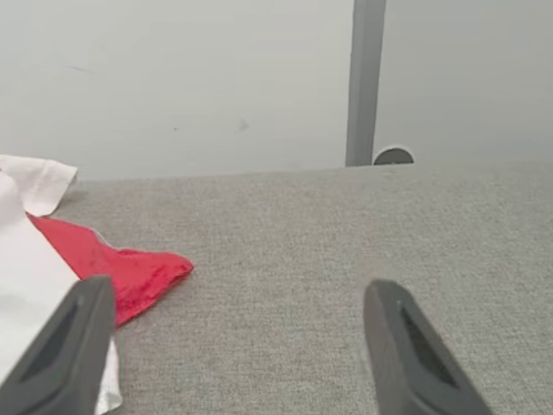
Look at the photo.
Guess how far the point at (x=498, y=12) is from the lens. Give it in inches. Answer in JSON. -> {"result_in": 24.5}
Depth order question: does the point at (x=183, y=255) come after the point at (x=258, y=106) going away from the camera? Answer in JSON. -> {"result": false}
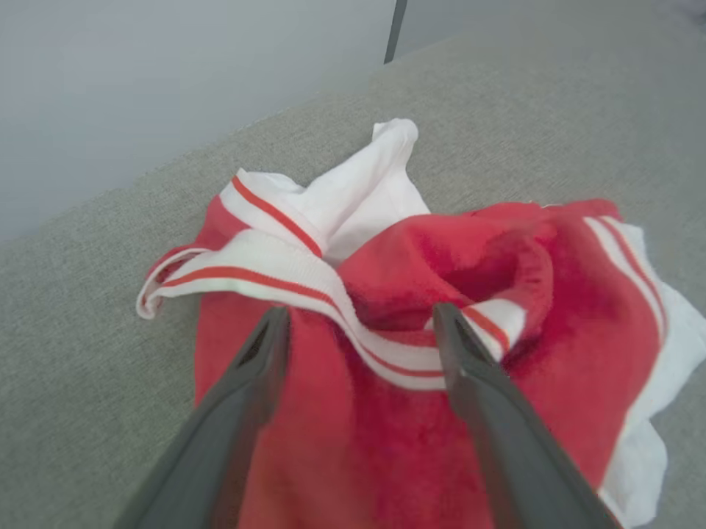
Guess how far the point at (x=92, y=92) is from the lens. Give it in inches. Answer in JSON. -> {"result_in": 11.8}
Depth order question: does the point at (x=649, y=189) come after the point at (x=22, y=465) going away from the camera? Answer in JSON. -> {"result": true}
